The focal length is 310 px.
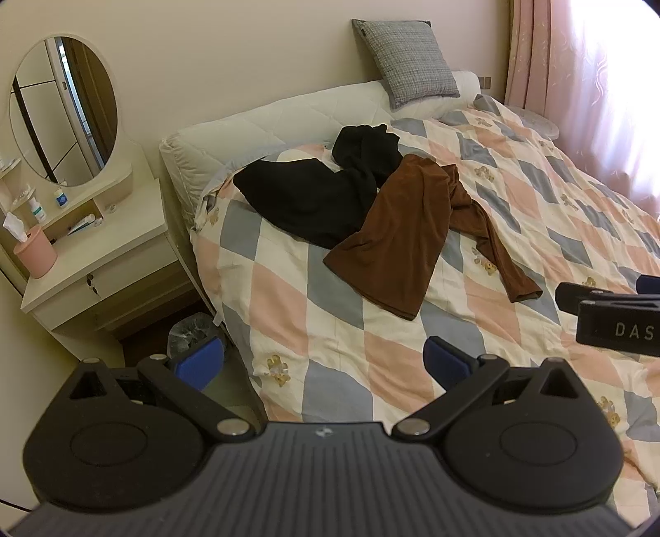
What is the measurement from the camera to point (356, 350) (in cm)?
58.3

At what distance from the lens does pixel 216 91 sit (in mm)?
937

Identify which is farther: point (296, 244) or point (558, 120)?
point (558, 120)

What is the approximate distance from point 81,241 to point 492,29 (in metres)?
2.355

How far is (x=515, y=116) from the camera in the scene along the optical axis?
1.096 metres

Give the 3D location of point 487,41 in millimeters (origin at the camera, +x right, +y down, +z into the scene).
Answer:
(1001, -1369, 1329)

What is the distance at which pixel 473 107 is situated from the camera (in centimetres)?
116.2

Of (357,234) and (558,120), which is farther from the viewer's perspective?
(558,120)

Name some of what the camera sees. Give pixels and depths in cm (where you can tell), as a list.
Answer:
- waste bin (194, 331): 120.3 cm
- black garment (314, 194): 73.2 cm
- checked quilt (330, 331): 61.1 cm
- pink tissue box (35, 252)
- white dresser (95, 264): 71.4 cm
- oval mirror (62, 112)

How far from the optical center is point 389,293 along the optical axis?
62.1cm

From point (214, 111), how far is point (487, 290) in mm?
1051

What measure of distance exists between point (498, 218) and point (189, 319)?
4.031 feet

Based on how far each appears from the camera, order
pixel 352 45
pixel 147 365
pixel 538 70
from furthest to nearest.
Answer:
pixel 538 70, pixel 352 45, pixel 147 365

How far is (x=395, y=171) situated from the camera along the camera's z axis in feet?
2.598

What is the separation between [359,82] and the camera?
3.885 ft

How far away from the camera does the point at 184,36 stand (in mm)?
753

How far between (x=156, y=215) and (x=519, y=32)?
2.173 m

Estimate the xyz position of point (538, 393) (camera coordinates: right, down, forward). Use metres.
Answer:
(0.057, 0.035, 0.062)
